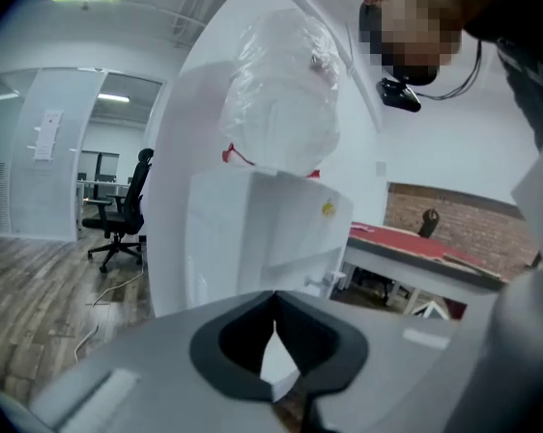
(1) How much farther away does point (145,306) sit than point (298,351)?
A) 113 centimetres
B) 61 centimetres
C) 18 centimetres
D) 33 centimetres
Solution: B
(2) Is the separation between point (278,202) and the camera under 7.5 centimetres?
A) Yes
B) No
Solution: B
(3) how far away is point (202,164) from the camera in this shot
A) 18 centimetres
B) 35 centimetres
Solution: B
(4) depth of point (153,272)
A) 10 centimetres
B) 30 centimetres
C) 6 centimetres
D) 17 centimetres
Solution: B
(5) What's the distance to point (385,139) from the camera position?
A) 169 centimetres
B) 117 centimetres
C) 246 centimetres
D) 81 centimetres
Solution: A
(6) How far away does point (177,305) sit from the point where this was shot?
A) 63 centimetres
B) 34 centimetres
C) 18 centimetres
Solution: B
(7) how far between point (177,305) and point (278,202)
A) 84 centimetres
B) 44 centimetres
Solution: B
